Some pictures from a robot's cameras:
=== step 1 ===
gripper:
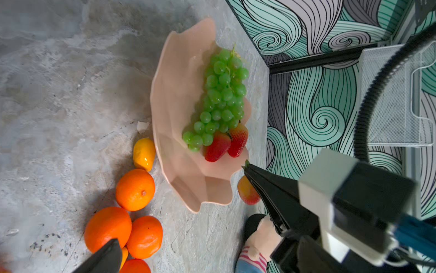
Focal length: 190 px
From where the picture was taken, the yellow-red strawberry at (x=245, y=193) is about 9 inches away.
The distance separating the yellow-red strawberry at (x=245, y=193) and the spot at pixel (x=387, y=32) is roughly 27 inches.
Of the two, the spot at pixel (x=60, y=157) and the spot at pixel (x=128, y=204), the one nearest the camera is the spot at pixel (x=60, y=157).
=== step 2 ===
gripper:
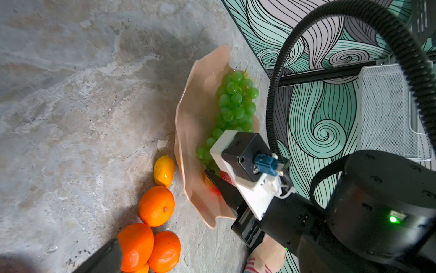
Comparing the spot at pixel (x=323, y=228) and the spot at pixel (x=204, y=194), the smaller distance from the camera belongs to the spot at pixel (x=323, y=228).
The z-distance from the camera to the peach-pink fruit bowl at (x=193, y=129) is 12 inches.
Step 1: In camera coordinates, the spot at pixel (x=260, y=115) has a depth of 26 inches.
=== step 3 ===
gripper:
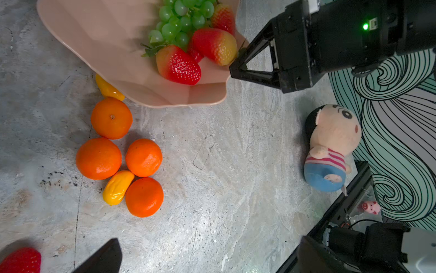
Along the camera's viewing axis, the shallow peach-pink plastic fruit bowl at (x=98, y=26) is 8 inches out.
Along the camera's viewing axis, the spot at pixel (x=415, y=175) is 21 inches out.
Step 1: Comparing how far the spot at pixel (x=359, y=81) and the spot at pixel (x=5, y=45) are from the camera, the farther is the spot at pixel (x=359, y=81).
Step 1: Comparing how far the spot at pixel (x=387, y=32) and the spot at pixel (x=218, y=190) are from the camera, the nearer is the spot at pixel (x=218, y=190).
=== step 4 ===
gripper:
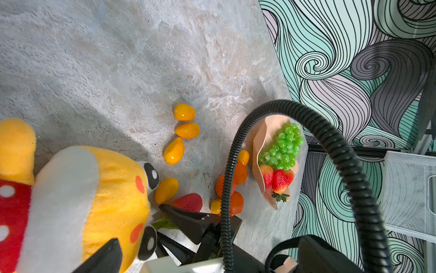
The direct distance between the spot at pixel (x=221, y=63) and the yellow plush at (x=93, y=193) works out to 12 inches.
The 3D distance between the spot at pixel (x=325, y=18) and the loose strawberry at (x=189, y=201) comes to 22 inches.
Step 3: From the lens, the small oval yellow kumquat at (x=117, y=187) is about 8 inches away.
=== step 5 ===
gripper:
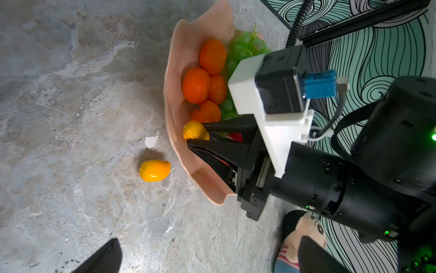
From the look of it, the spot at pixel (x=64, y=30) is 7 inches from the camera.
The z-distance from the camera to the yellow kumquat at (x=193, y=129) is 8 inches.
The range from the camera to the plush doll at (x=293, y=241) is 17 inches.
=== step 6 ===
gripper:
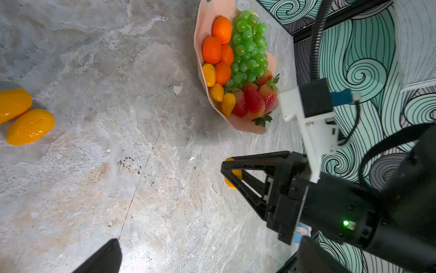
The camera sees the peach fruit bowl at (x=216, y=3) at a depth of 13 inches.
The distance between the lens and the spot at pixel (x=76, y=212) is 8 inches.
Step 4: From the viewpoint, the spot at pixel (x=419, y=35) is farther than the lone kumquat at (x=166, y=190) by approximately 9 inches.
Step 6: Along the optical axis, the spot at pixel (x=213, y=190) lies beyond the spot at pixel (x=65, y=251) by 6 inches.
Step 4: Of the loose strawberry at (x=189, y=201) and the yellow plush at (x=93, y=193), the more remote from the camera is the loose strawberry.
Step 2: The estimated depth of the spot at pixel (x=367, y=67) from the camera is 24 inches.
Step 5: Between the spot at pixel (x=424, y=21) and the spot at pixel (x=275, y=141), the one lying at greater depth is the spot at pixel (x=424, y=21).
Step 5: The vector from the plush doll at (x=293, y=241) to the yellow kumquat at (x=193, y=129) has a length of 15 inches.
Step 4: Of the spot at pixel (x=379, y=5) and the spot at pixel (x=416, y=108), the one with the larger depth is the spot at pixel (x=416, y=108).
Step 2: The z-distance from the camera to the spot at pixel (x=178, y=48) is 11 inches.
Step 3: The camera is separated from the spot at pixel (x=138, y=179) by 9 inches.
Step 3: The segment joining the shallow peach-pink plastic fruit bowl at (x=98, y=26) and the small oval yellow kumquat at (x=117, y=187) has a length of 7 inches.
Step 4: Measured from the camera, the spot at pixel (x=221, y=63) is 14 inches away.
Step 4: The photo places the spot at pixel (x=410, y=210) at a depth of 26 inches.
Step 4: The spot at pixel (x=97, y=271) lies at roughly 3 inches from the camera.
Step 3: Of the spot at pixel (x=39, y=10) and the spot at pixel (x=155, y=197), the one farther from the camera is the spot at pixel (x=155, y=197).
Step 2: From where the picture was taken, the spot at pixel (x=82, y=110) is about 7 inches away.
